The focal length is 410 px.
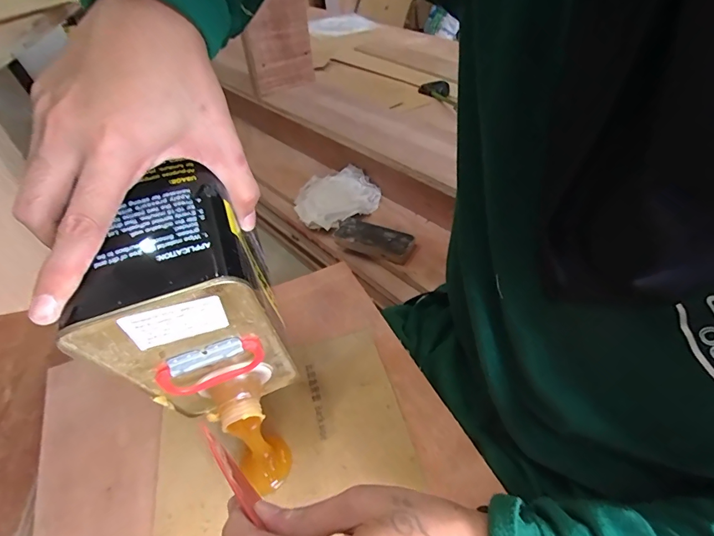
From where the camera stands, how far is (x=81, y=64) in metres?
0.20

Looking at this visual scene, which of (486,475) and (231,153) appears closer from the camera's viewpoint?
(231,153)

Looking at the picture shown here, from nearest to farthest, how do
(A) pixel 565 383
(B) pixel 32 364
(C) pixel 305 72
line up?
(A) pixel 565 383 → (B) pixel 32 364 → (C) pixel 305 72

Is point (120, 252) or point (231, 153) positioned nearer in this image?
point (120, 252)

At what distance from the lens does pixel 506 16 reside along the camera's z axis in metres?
0.24

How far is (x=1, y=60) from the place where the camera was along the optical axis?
444mm

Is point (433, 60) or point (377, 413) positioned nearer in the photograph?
point (377, 413)

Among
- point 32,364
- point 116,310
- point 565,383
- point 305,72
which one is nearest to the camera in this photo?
point 116,310

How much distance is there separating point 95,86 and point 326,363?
29.0cm

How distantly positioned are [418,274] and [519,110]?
469 mm

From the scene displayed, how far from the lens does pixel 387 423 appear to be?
1.186 feet

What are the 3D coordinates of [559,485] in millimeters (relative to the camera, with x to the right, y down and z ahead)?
(153, 163, 297)

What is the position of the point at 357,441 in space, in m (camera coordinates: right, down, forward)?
(0.001, 0.150, 0.350)

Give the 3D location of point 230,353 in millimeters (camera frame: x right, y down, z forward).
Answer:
(-76, 52, 253)

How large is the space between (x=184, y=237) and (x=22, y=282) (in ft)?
1.65

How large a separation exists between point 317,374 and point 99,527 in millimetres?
203

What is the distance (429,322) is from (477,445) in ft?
0.49

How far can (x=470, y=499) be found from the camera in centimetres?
31.0

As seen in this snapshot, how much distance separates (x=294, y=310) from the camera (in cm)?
46.1

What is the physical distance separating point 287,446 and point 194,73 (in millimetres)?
285

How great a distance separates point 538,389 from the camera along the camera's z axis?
0.986 feet

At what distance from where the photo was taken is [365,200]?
83.8 cm

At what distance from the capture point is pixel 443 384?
0.39m
